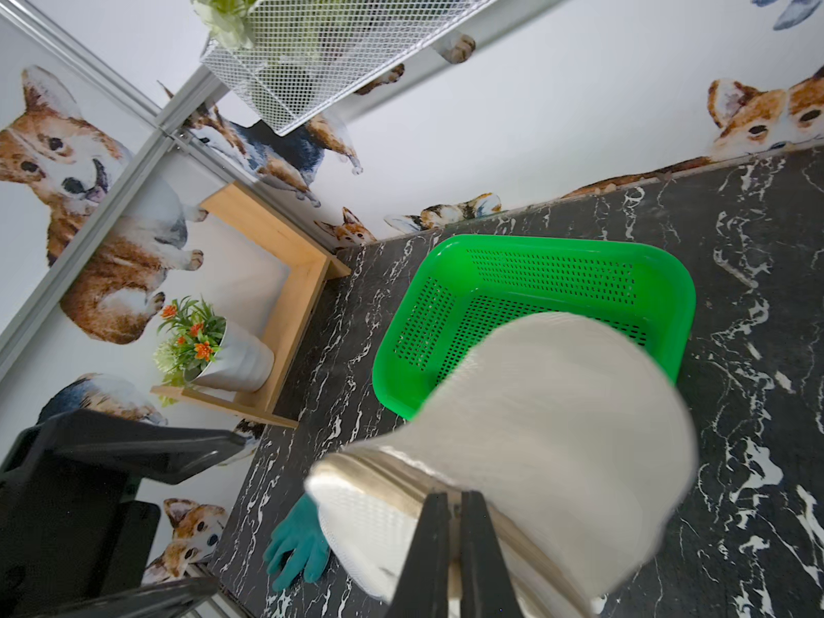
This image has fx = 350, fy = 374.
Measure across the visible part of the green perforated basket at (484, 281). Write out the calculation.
Physical size ≈ 40.1 cm
Edge pixels: (386, 334), (694, 290)
Size in the image = √((694 − 386)² + (334 − 290)²) = 311 px
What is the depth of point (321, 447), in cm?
65.4
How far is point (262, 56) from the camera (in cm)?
38.4
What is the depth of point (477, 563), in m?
0.067
